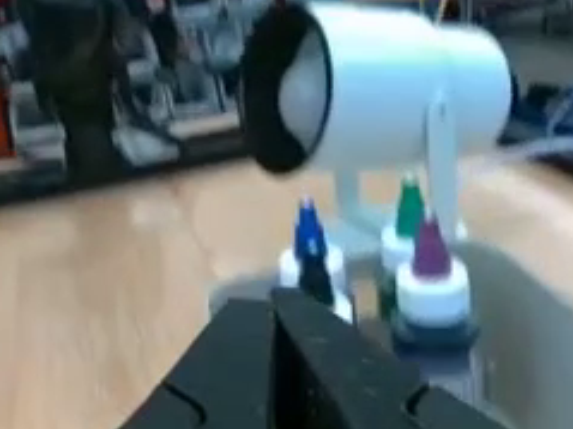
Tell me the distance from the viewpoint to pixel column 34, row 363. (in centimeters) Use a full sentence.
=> Measured from the camera, pixel column 34, row 363 is 46.2 centimeters away.
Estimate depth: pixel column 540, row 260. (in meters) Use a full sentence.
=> The depth of pixel column 540, row 260 is 0.532 meters.
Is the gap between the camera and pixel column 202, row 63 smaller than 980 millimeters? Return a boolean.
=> false
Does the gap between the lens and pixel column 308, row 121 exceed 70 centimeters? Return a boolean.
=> false
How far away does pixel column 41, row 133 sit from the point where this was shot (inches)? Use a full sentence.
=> Pixel column 41, row 133 lies at roughly 92.5 inches from the camera.
